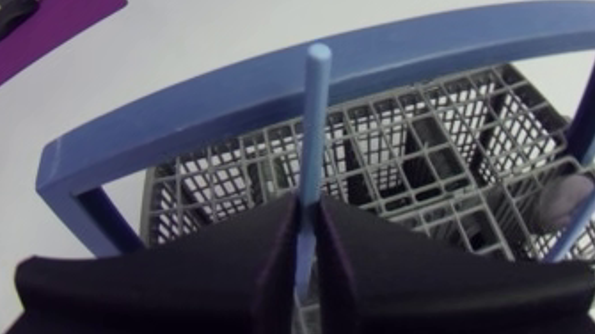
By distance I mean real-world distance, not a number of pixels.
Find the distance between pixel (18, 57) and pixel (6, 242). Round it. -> ~14 in
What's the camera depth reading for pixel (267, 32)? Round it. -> ~18 in
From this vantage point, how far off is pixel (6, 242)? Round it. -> ~13 in
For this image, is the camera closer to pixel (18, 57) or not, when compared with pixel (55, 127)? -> No
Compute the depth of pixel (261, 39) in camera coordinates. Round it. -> ~18 in
